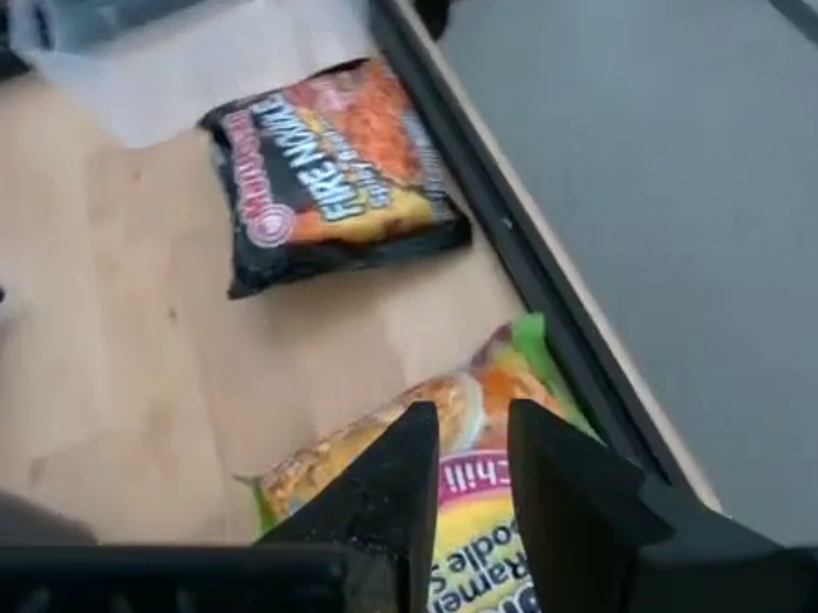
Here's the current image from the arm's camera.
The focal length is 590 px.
The black frame rail seen at x=537, y=302 is on the left or the right of the end effector? I'm going with right.
With 300 millimeters more along my pointing direction, would I still be short of the black frame rail seen at x=537, y=302? Answer yes or no. No.
